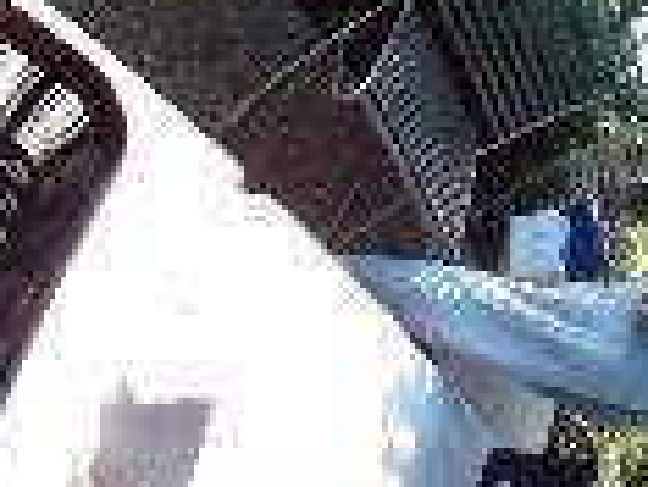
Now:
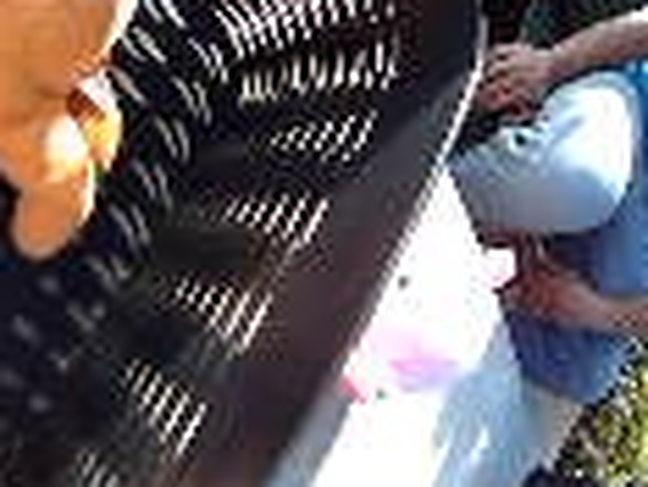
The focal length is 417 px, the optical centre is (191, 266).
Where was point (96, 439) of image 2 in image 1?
out of view
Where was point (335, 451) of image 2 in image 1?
[202, 455]
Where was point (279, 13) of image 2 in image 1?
[43, 133]
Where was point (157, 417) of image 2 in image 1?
out of view
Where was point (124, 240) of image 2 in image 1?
out of view
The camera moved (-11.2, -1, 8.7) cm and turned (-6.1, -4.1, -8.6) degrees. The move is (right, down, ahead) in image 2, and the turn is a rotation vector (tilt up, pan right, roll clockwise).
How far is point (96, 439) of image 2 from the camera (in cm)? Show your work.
Same point in image 1: out of view, so can't triangulate
Depth ≈ 16.0 cm
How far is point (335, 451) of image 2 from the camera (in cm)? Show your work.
Same point in image 1: (202, 455)
Lens distortion: too large to triangulate
Depth ≈ 34.4 cm
